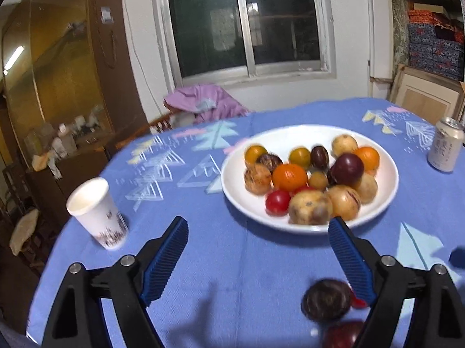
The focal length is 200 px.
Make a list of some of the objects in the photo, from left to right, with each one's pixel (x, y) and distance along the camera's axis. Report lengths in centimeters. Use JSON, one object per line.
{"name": "white paper cup", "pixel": [91, 203], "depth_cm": 21.7}
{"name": "purple cloth", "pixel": [210, 102], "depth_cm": 100.6}
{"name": "orange tangerine", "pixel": [251, 155], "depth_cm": 31.7}
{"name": "brown potato", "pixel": [258, 177], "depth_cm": 26.1}
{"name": "red cherry tomato", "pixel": [277, 201], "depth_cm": 23.0}
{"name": "white plate", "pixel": [280, 142], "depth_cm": 37.7}
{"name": "orange tangerine", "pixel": [289, 177], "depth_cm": 24.8}
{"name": "brown potato", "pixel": [310, 207], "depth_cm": 18.9}
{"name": "brown potato", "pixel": [343, 144], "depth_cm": 31.1}
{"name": "brown potato", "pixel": [346, 201], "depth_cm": 19.9}
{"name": "red cherry tomato", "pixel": [356, 303], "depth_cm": 13.2}
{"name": "brown potato", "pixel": [366, 187], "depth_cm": 22.1}
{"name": "orange tangerine", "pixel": [370, 157], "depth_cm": 25.1}

